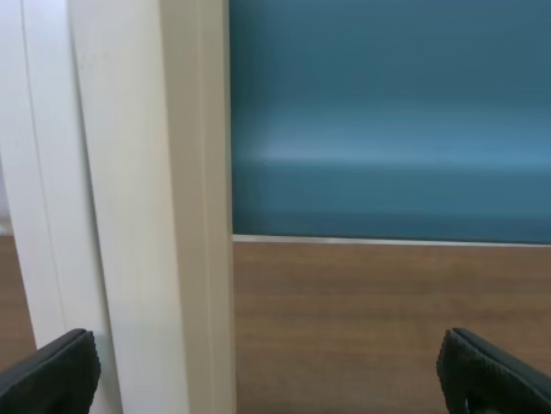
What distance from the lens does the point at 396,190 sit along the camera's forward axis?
0.355m

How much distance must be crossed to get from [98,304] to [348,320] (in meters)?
0.291

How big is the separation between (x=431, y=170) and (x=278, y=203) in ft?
0.452

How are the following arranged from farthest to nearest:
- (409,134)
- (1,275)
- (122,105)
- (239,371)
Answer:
1. (1,275)
2. (409,134)
3. (239,371)
4. (122,105)

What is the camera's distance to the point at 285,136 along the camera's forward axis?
0.341 m

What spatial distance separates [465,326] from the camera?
13.68 inches

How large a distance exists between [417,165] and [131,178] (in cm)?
30.5

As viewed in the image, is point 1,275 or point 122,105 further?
point 1,275

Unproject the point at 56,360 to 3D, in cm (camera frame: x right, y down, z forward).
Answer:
(-4.7, 3.2, 8.2)

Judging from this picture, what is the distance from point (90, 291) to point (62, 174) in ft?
0.095

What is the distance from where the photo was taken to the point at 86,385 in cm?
9.4

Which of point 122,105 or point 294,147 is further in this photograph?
point 294,147

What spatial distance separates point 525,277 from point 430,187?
0.498 ft

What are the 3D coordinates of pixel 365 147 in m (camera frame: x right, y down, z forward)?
(0.077, -0.051, 0.340)

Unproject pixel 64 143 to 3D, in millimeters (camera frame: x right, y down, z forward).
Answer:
(-47, -14, 87)

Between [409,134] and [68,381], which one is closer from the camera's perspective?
[68,381]

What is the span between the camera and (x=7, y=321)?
358 millimetres

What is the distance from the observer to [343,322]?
353mm

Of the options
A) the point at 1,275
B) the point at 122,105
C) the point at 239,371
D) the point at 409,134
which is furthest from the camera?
the point at 1,275

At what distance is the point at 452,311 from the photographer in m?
0.362

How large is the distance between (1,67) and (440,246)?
1.454 ft

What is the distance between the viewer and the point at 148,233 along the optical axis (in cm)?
8.5

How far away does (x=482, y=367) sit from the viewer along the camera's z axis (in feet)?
0.252
